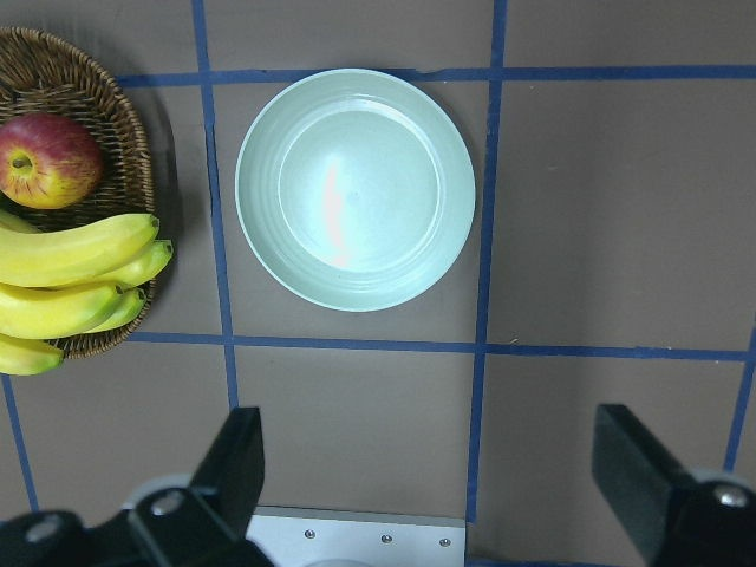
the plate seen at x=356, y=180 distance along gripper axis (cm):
32.6
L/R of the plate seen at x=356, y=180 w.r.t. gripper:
left
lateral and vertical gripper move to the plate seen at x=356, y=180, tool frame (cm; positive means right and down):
(-4.6, -5.9)
